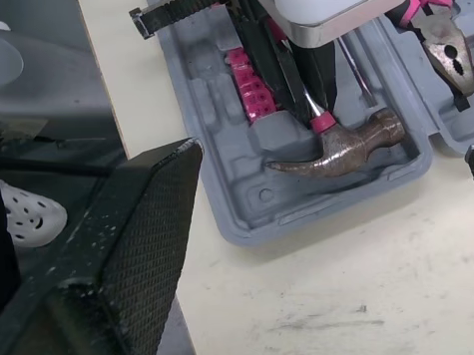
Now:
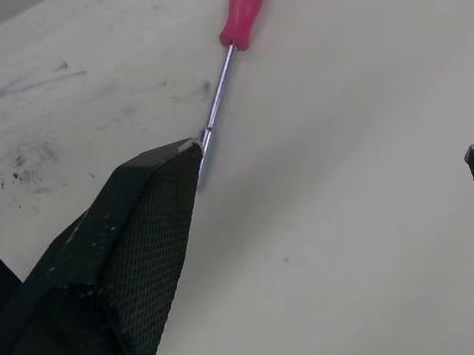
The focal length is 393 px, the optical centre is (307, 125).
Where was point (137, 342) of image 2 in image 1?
on the gripper
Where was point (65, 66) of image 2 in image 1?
[364, 309]
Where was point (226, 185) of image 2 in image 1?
out of view
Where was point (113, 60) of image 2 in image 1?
[413, 314]
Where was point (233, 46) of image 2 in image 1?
out of view
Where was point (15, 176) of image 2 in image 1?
out of view
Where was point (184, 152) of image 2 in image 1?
on the gripper
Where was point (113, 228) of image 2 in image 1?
on the gripper
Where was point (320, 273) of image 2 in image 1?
out of view
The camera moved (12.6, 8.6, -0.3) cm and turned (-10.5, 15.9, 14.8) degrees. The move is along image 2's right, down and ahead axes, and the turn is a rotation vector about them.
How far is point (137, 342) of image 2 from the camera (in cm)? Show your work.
In image 1: it moves with the camera, so can't triangulate
Depth ≈ 6.3 cm
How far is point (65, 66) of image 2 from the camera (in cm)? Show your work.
In image 1: (364, 309)
Lens distortion: small
Corrected for the turn = (364, 309) rotated by (10.5, -15.9, -14.8) degrees = (288, 220)
Disparity in x = 288 - 65 = 223 px
Pixels from centre = 288 - 307 = -19 px
Depth = (focal length × move right - pixels from centre × move ahead) / disparity = (393 × 12.6 - (-19) × (-0.3)) / 223 = (4951.8 - 5.7) / 223 = 4946.1 / 223 = 22.2 cm
